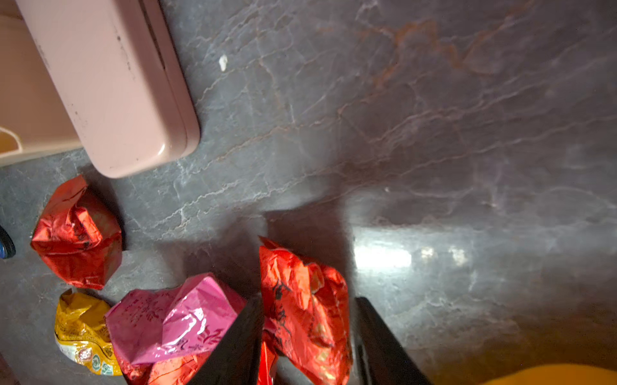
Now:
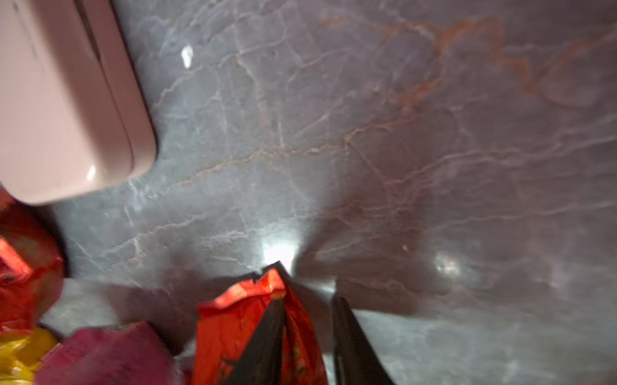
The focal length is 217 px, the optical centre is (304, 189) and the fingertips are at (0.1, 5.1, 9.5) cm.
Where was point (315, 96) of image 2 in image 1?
[315, 83]
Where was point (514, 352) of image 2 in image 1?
[473, 264]
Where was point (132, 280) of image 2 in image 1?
[178, 245]
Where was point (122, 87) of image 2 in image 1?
[178, 88]
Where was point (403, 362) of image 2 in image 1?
[393, 285]
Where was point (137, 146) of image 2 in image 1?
[189, 130]
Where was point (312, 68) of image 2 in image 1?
[312, 63]
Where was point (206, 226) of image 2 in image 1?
[238, 191]
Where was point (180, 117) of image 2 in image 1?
[217, 108]
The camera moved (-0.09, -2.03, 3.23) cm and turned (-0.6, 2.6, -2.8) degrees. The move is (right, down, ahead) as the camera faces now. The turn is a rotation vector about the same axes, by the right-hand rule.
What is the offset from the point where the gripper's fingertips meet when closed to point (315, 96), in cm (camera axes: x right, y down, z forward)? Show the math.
Same point in image 1: (315, 83)
Lens distortion: small, but non-square pixels can throw off triangulation
Depth ≈ 7.9 cm
Right of the camera ≈ 0.4 cm
Down from the camera ≈ -3.2 cm
Offset = (right, down, depth) - fingertips = (0.4, -3.2, 7.9) - (0.1, 5.1, 9.5) = (0.3, -8.3, -1.6) cm
Between the fingers? no
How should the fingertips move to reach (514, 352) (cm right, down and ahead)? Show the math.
Same point in image 1: (473, 264)
Lens distortion: small
Without the rotation = (473, 264) rotated by (0.6, -2.6, 2.8) degrees = (454, 267)
Shift in y = 267 - 352 = -85 px
Pixels from centre = 267 - 189 = 78 px
Depth = (focal length · move down - pixels from centre · move ahead) / shift = (217 · (-2.03) - 78 · 3.23) / (-85) = (-440.51 - 251.94) / (-85) = -692.45 / (-85) = 8.1 cm
Right of the camera ≈ 7.9 cm
Down from the camera ≈ 5.7 cm
Offset = (right, down, depth) - fingertips = (7.9, 5.7, 8.1) - (0.1, 5.1, 9.5) = (7.8, 0.6, -1.4) cm
Between the fingers? no
